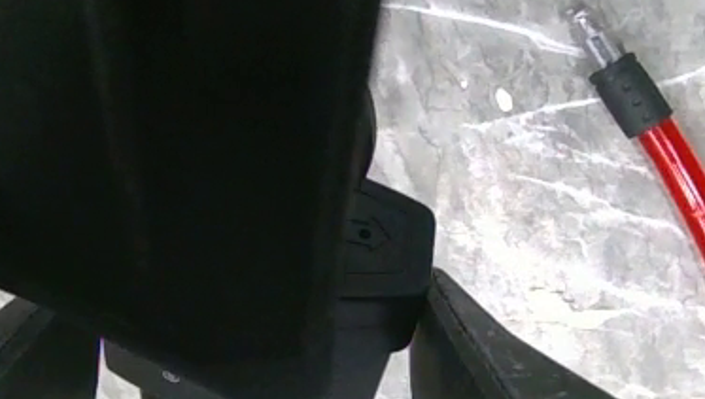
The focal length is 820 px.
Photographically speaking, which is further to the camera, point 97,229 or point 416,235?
point 416,235

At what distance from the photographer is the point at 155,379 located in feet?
0.435

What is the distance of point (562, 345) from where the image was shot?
0.320 meters

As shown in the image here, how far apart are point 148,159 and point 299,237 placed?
0.019 metres

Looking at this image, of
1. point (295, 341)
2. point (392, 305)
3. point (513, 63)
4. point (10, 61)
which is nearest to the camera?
point (10, 61)

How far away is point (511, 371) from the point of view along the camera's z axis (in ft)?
0.314

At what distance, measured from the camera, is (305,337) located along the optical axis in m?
0.103

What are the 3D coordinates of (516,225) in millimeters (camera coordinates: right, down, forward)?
(61, 10, 312)

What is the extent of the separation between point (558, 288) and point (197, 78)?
260mm

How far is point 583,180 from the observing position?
0.302 m

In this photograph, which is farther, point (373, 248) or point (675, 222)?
point (675, 222)

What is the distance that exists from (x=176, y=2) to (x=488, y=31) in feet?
0.785

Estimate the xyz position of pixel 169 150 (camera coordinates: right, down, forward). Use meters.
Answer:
(-0.018, -0.005, 0.081)

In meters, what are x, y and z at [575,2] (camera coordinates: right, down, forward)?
(0.077, -0.068, 0.288)

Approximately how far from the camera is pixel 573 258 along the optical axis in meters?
0.310

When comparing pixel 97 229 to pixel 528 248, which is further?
pixel 528 248

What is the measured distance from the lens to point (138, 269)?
0.091 m

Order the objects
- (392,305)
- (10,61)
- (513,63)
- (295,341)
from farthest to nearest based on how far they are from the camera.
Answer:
1. (513,63)
2. (392,305)
3. (295,341)
4. (10,61)

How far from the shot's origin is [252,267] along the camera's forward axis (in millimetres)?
93

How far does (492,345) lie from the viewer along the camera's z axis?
10.4 centimetres

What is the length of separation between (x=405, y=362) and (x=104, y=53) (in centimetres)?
27.9
